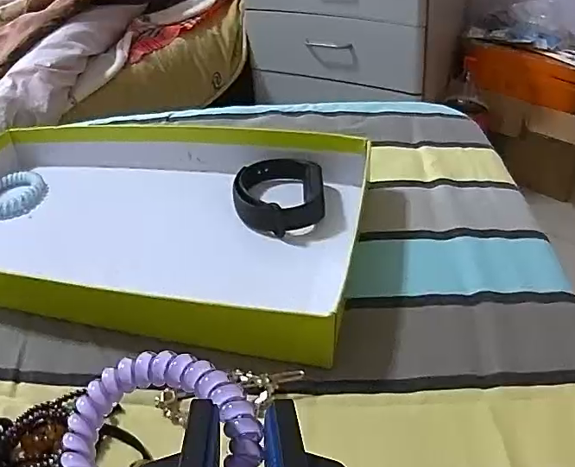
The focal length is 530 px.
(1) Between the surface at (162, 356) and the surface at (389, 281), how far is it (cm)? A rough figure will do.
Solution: 16 cm.
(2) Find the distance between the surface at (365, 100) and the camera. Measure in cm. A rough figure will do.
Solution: 106 cm.
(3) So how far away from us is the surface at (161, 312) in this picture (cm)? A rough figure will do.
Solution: 22 cm.
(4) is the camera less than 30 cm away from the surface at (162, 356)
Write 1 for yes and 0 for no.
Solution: 1
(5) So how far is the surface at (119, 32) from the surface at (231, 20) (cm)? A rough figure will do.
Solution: 25 cm.
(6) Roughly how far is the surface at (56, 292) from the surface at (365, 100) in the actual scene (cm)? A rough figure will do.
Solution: 92 cm.
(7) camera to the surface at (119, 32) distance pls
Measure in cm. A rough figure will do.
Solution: 94 cm.
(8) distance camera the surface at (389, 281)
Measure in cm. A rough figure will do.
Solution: 27 cm.
